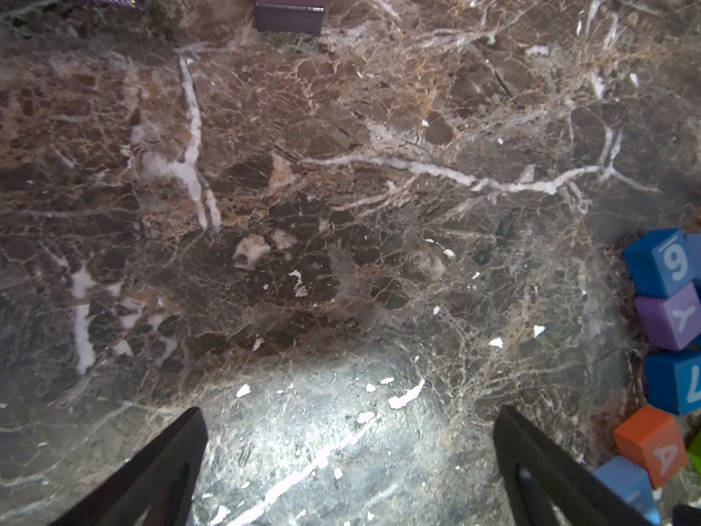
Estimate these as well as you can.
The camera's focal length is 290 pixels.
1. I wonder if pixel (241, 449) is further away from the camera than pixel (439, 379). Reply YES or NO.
NO.
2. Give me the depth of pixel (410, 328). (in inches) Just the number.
5.9
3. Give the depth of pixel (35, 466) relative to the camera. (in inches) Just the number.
4.5
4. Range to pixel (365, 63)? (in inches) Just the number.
5.7
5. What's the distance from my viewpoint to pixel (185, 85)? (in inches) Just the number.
4.9
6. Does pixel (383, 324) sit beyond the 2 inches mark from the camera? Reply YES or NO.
YES.
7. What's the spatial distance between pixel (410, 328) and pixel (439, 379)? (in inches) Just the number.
1.2
